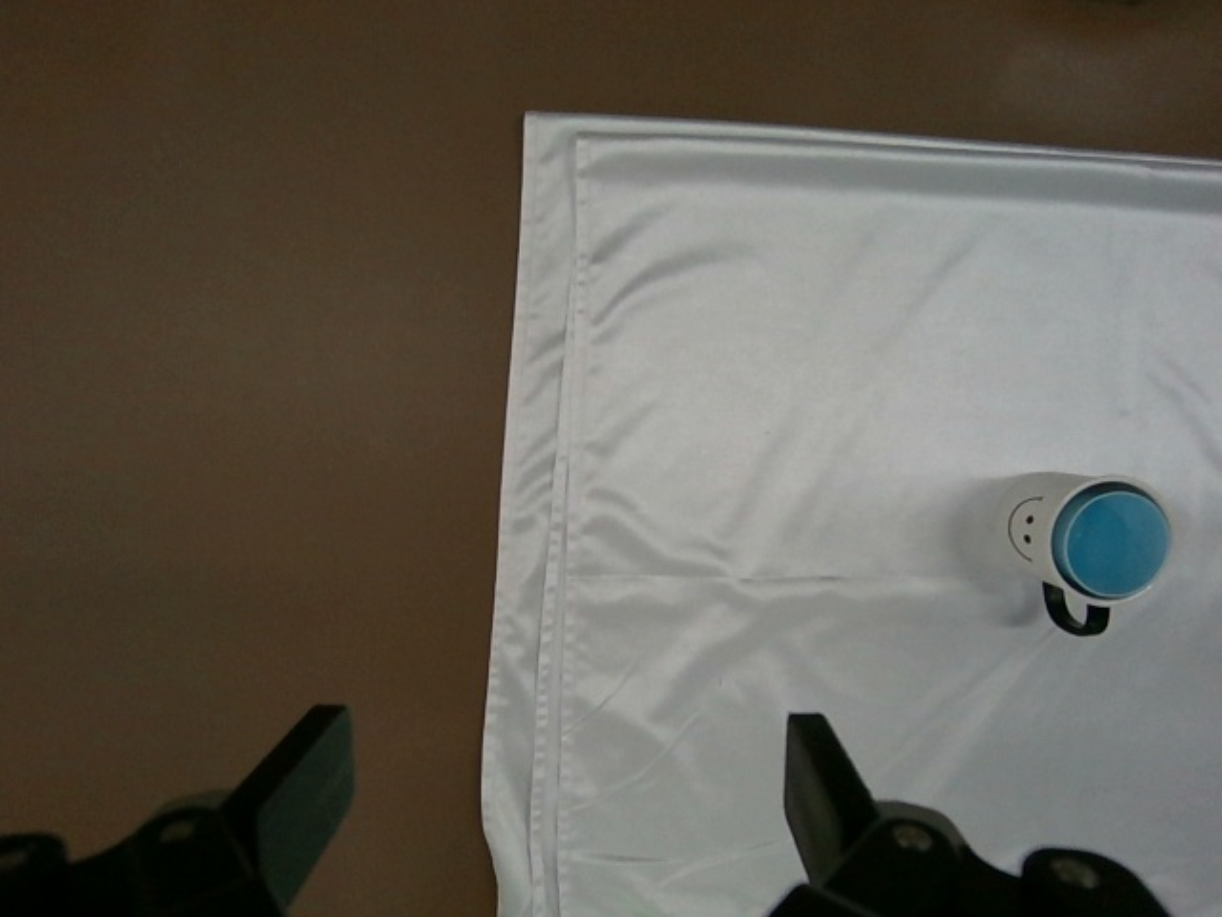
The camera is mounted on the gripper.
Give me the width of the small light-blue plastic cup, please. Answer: 82 millimetres
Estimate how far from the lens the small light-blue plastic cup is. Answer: 523 millimetres
